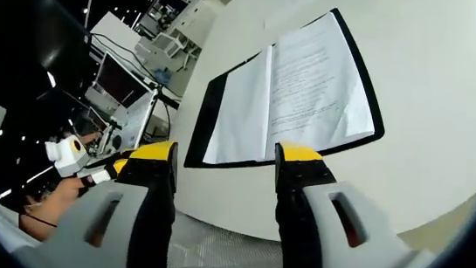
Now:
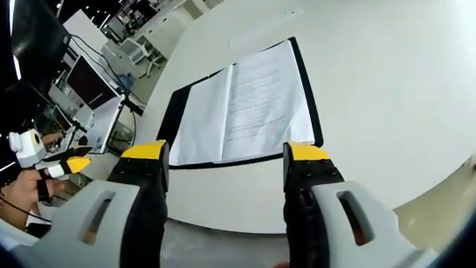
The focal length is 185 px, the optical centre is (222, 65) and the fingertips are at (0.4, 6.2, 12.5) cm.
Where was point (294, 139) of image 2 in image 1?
[351, 130]
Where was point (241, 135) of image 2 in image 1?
[288, 127]
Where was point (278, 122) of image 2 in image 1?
[330, 109]
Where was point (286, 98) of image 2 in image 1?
[338, 79]
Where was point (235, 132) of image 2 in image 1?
[280, 123]
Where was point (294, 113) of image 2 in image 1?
[350, 96]
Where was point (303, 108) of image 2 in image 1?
[359, 90]
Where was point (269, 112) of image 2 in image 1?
[319, 97]
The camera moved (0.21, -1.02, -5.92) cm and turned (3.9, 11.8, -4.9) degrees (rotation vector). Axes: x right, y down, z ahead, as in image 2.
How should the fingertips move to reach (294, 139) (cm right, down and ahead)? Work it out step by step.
Same point in image 1: (351, 130)
Lens distortion: too large to triangulate
Depth by eye ≈ 27.7 cm
Right of the camera ≈ 12.2 cm
Down from the camera ≈ 12.6 cm
From the fingertips = (right, down, depth) - fingertips = (12.2, 12.6, 27.7) - (0.4, 6.2, 12.5) = (11.8, 6.4, 15.2) cm
Would closing now pinch that exact spot? no
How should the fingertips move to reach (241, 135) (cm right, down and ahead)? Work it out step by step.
Same point in image 1: (288, 127)
Lens distortion: small
Corrected for the turn = (288, 127) rotated by (-3.9, -11.8, 4.9) degrees = (243, 142)
Parallax in y = 142 - 135 = 7 px, too small to triangulate
Depth by eye ≈ 35.5 cm
Right of the camera ≈ 3.9 cm
Down from the camera ≈ 14.4 cm
From the fingertips = (right, down, depth) - fingertips = (3.9, 14.4, 35.5) - (0.4, 6.2, 12.5) = (3.5, 8.2, 23.0) cm
Would closing now pinch that exact spot? no
